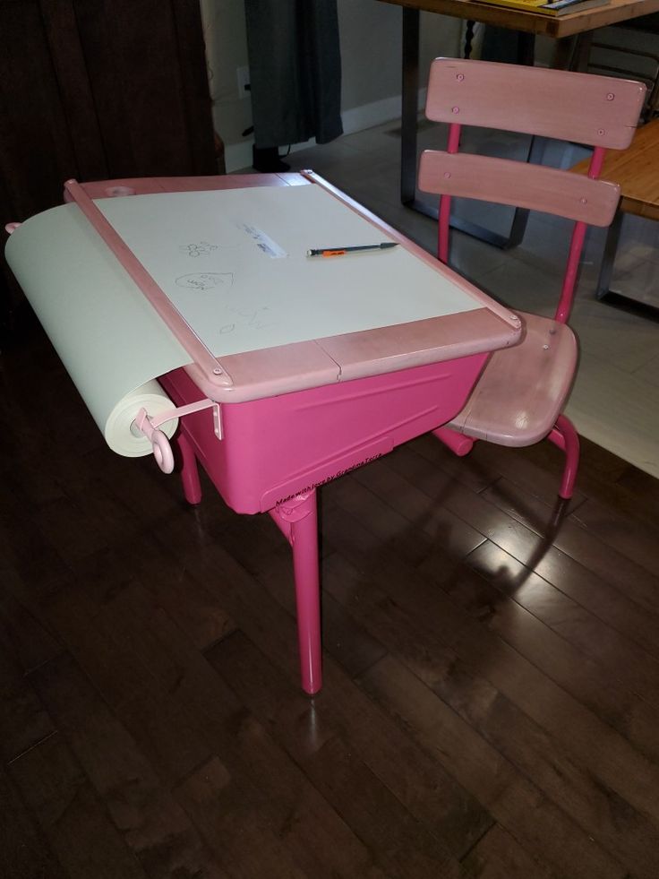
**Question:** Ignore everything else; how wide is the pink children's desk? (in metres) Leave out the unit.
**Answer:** 0.58

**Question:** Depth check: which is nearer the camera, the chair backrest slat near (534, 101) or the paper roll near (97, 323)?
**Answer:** paper roll

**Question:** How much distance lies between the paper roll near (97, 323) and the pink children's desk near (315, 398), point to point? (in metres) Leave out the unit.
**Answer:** 0.29

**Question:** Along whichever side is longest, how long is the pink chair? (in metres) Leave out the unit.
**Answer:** 0.70

